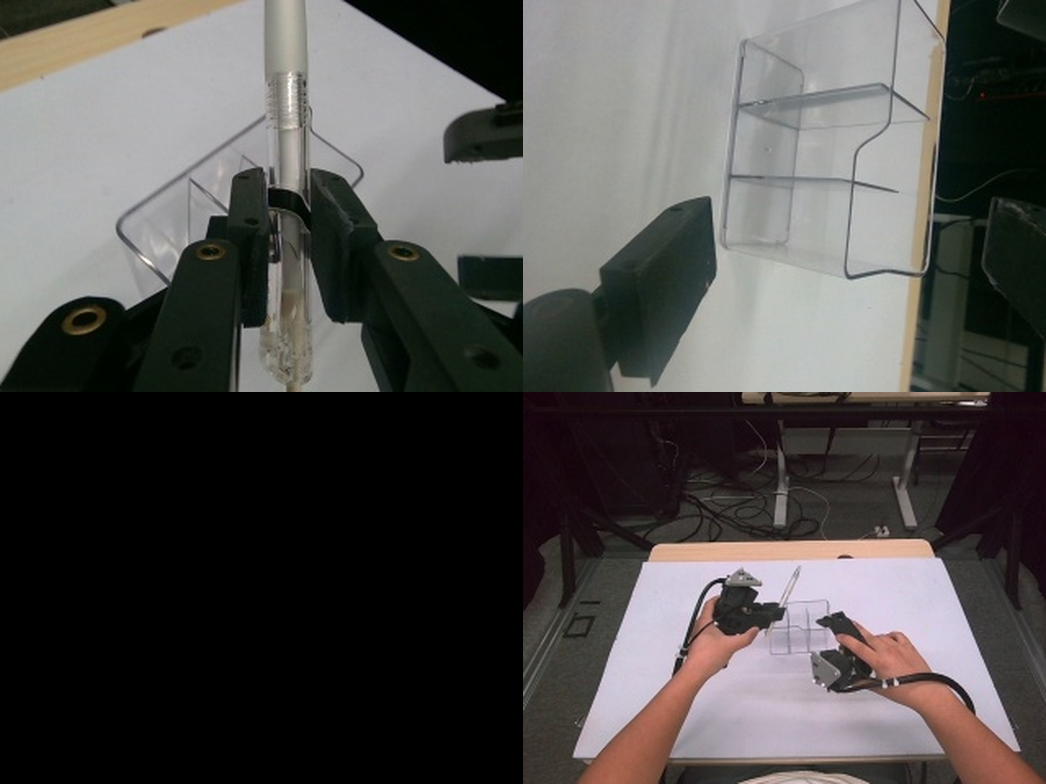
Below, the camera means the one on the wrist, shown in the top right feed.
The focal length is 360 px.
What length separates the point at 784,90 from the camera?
0.188 m

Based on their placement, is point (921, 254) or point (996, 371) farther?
point (996, 371)

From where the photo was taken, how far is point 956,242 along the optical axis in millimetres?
1517

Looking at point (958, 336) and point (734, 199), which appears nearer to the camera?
point (734, 199)

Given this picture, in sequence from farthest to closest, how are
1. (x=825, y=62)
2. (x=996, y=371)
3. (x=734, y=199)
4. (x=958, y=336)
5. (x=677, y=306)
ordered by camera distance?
(x=958, y=336) → (x=996, y=371) → (x=734, y=199) → (x=825, y=62) → (x=677, y=306)

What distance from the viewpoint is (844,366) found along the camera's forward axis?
0.314 metres

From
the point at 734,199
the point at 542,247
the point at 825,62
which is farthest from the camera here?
the point at 734,199

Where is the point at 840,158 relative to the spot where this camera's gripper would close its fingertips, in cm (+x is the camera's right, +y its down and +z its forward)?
(0.6, -2.3, 4.5)

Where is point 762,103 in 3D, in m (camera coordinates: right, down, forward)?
(-0.012, -0.051, 0.198)

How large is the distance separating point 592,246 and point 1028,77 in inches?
68.61

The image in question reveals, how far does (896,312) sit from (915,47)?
295mm

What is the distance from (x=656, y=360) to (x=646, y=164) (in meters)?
0.123

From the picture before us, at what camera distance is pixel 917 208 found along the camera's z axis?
0.188 metres

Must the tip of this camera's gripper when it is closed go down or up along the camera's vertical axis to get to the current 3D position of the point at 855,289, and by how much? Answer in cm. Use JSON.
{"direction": "down", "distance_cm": 8.0}

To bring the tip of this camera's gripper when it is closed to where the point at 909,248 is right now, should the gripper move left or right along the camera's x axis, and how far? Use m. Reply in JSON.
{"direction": "right", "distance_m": 0.049}

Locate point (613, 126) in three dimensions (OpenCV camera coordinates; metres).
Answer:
(-0.075, -0.031, 0.165)

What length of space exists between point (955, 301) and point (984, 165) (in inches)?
23.95

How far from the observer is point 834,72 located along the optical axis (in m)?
0.163

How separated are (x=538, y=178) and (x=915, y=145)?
17.6 centimetres

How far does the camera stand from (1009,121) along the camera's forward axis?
1.432m

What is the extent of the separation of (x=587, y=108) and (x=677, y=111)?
41mm

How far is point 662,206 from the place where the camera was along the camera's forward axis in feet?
0.600

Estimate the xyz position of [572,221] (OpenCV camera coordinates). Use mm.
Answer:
(-87, 10, 155)

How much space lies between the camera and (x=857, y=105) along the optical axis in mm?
153

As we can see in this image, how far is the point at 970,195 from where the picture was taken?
59.74 inches

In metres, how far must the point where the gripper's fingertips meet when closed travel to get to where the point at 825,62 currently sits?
0.090

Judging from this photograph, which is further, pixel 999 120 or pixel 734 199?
pixel 999 120
